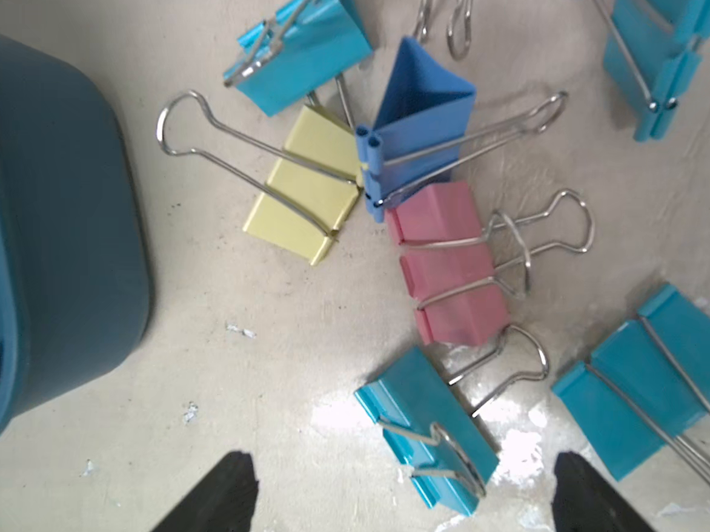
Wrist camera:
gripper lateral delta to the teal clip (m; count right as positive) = 0.007
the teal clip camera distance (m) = 0.140
